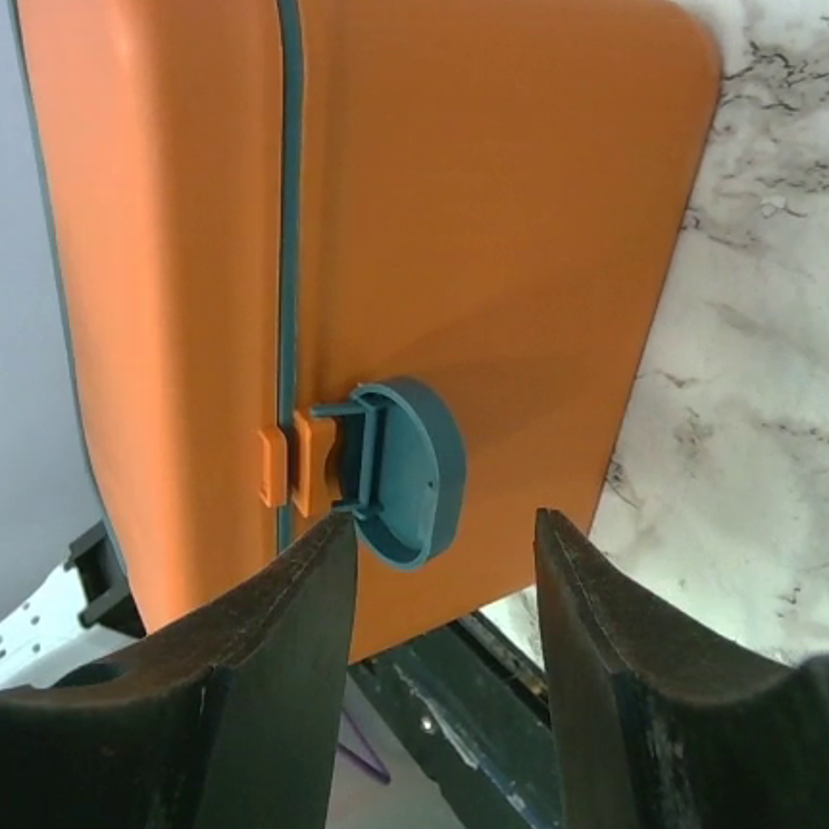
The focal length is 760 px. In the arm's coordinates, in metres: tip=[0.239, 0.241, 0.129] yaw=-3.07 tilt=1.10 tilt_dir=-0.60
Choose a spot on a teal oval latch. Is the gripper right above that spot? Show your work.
Teal oval latch: pixel (402, 447)
Where the gripper would land: (797, 426)
Error right in the image ≈ -0.031 m
Error up in the image ≈ 0.006 m (as if seen from straight overhead; perspective puts the point's pixel below the landing spot)
Image right, in the arm's axes = (cos(yaw), sin(yaw)) = (cos(-3.07), sin(-3.07)) = (-0.997, -0.072)
Image up, in the arm's axes = (-sin(yaw), cos(yaw)) = (0.072, -0.997)
Move = error right × image right + error up × image up = -0.031 × (-0.997, -0.072) + 0.006 × (0.072, -0.997) = (0.031, -0.004) m
Target = tip + move = (0.239, 0.241) + (0.031, -0.004) = (0.270, 0.237) m
Length of the move = √(0.031² + (-0.004)²) = 0.031 m
Lined up (within 0.02 m)? 0.031 ≥ 0.02, so no
